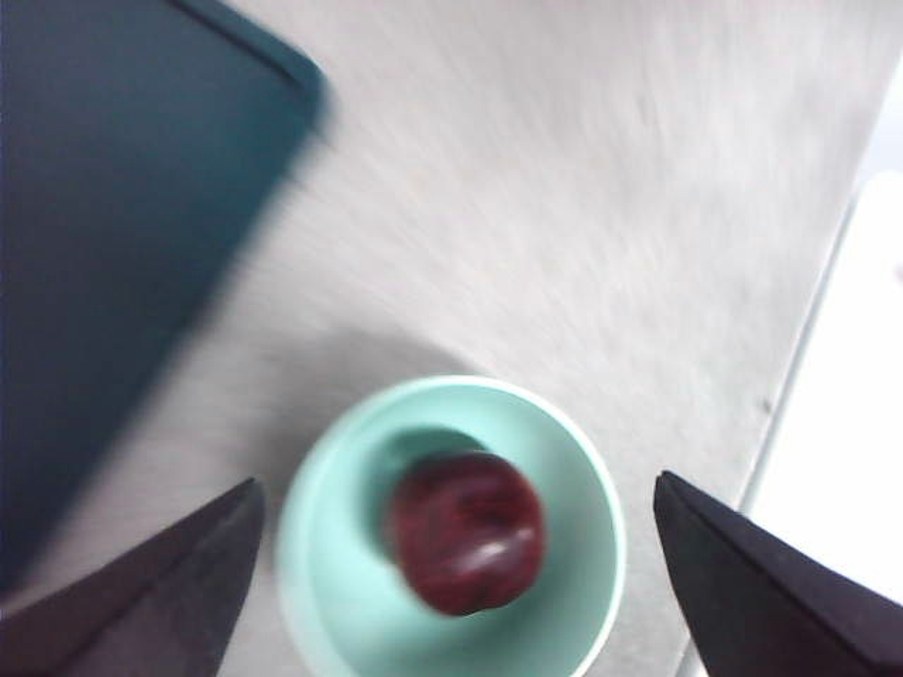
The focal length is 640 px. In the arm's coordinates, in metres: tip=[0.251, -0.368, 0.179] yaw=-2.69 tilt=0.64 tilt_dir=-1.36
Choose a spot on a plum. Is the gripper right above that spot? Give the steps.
Plum: pixel (469, 531)
Spot straight below the gripper: (410, 500)
Gap right in the image ≈ 0.019 m
Gap up in the image ≈ -0.011 m
Image right, in the arm's axes = (cos(yaw), sin(yaw)) = (cos(-2.69), sin(-2.69)) = (-0.900, -0.436)
Image up, in the arm's axes = (-sin(yaw), cos(yaw)) = (0.436, -0.900)
Move = gap right · image right + gap up · image up = 0.019 · (-0.900, -0.436) + (-0.011) · (0.436, -0.900) = (-0.022, 0.002) m
Target = tip + move = (0.251, -0.368) + (-0.022, 0.002) = (0.229, -0.366) m
Length of the move = √((-0.022)² + 0.002²) = 0.022 m
Lined up (within 0.02 m)? 0.022 ≥ 0.02, so no
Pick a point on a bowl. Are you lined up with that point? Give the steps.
Bowl: pixel (322, 526)
Spot straight below the gripper: (410, 500)
Gap right in the image ≈ -0.031 m
Gap up in the image ≈ -0.009 m
Image right, in the arm's axes = (cos(yaw), sin(yaw)) = (cos(-2.69), sin(-2.69)) = (-0.900, -0.436)
Image up, in the arm's axes = (-sin(yaw), cos(yaw)) = (0.436, -0.900)
Move = gap right · image right + gap up · image up = -0.031 · (-0.900, -0.436) + (-0.009) · (0.436, -0.900) = (0.024, 0.022) m
Target = tip + move = (0.251, -0.368) + (0.024, 0.022) = (0.275, -0.346) m
Length of the move = √(0.024² + 0.022²) = 0.033 m
Lined up (within 0.02 m)? 0.033 ≥ 0.02, so no
